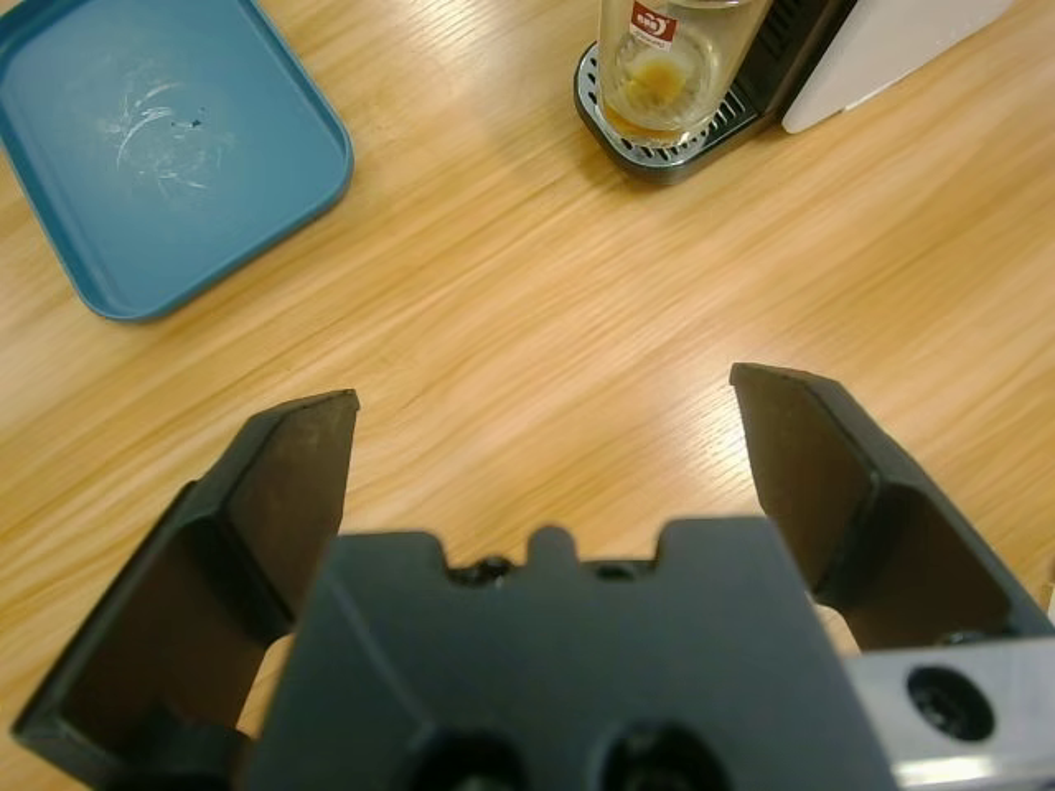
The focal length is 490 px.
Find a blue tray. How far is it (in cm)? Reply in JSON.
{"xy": [149, 142], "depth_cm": 27.8}
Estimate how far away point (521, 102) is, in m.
0.280
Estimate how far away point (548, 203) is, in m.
0.274
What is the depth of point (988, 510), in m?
0.255
